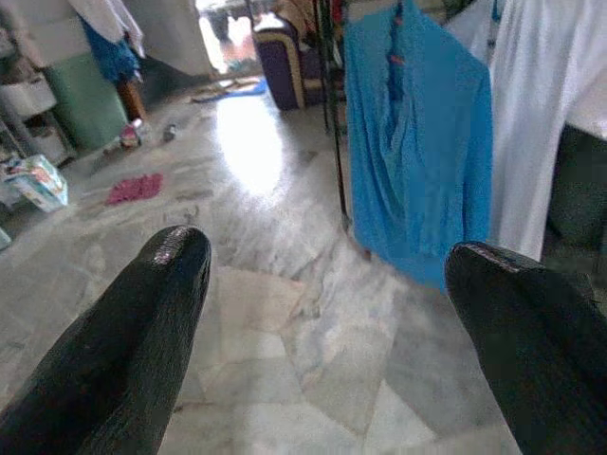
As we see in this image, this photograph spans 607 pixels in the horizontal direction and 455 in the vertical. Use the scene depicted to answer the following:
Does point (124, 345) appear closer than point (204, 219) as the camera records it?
Yes

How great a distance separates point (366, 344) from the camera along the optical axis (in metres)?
1.011

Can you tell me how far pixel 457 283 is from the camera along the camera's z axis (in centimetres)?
9.9

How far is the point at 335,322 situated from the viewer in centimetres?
108.1

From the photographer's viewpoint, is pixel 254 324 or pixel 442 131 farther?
pixel 254 324

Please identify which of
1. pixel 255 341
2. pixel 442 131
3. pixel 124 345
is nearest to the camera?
pixel 124 345

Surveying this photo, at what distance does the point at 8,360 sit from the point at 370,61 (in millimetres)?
1292

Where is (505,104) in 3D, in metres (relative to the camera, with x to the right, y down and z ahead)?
(0.363, -0.226, 0.713)

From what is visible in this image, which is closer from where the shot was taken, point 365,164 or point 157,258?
point 157,258

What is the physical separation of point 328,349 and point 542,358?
3.268ft

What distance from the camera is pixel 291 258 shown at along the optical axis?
1321mm

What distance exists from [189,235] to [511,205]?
84.8 cm

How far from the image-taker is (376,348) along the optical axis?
999 mm

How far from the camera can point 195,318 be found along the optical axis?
8.9 centimetres

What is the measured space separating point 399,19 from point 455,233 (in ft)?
1.397

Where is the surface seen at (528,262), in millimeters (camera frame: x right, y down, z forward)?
(46, 7, 82)

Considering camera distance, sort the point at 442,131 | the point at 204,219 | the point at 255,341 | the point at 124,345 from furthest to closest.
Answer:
the point at 204,219, the point at 255,341, the point at 442,131, the point at 124,345

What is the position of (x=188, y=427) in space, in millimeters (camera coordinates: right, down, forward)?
(-283, 468, 904)

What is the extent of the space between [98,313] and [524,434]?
0.080 metres

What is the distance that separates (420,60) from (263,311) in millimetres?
788

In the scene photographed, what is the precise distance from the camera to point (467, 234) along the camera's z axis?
79.4cm

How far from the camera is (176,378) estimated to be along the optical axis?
0.076 meters

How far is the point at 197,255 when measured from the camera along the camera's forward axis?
0.295ft
